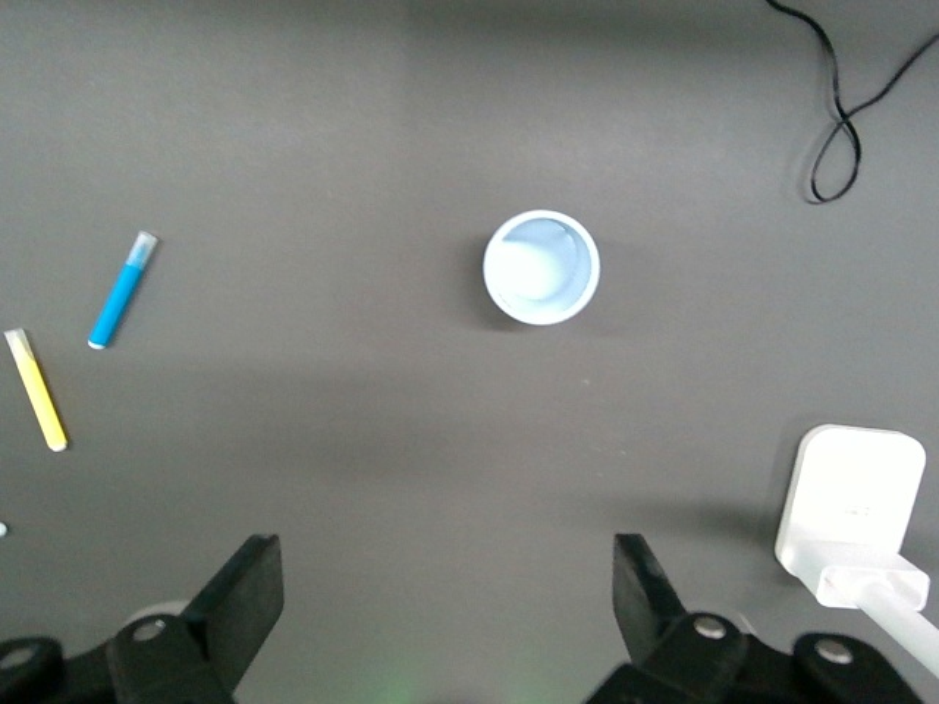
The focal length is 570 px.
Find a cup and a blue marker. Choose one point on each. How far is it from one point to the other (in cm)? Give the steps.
Cup: pixel (543, 257), depth: about 54.0 cm
Blue marker: pixel (141, 250), depth: about 55.3 cm
Difference across the image: about 39.2 cm
Depth difference = 55.3 - 54.0 = 1.3 cm
Distance = sqrt(difference across the image^2 + depth difference^2) = sqrt(39.2^2 + 1.3^2) = 39.2 cm
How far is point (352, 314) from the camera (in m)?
0.566
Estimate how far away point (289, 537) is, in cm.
62.6
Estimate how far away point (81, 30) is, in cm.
51.5
